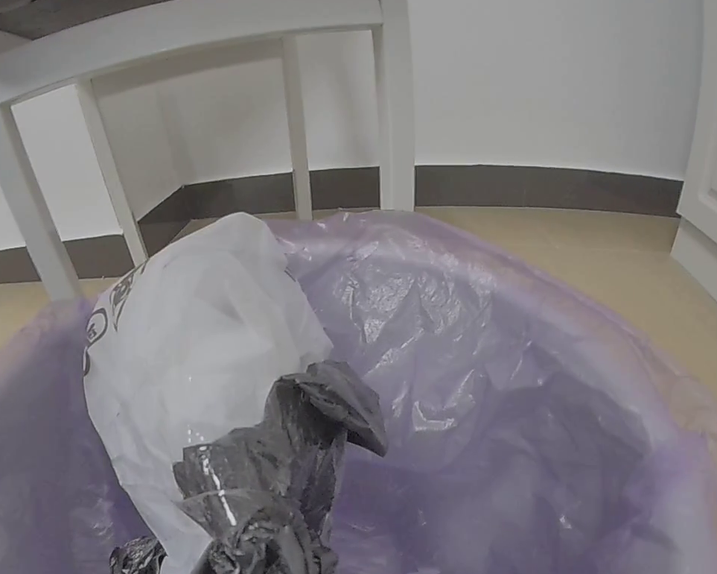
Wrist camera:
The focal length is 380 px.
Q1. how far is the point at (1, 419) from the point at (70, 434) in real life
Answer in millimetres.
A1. 27 mm

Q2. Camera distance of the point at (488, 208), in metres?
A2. 0.891 m

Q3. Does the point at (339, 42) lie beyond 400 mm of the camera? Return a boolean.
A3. true

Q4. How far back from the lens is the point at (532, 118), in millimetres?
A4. 800 mm

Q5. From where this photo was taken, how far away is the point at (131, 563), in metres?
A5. 0.092 m

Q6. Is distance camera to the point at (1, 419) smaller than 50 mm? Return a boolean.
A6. false

